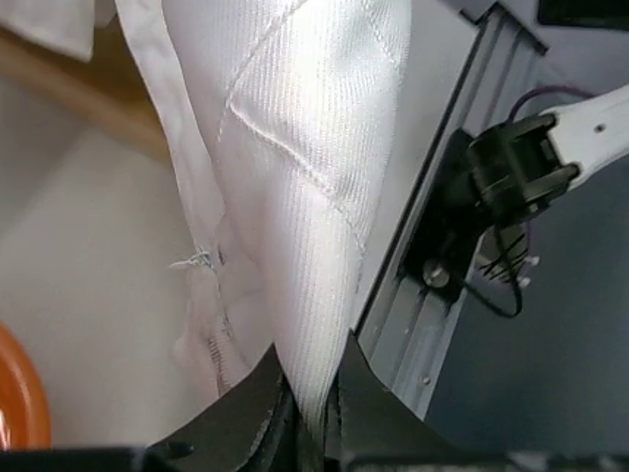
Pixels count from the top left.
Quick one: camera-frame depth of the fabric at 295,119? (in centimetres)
10.5 cm
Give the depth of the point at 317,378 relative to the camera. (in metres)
0.101 m
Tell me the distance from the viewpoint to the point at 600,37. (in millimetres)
711 mm
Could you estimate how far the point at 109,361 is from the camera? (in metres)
0.425 m
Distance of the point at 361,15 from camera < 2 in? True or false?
False
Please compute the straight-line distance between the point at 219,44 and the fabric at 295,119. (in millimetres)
23 mm
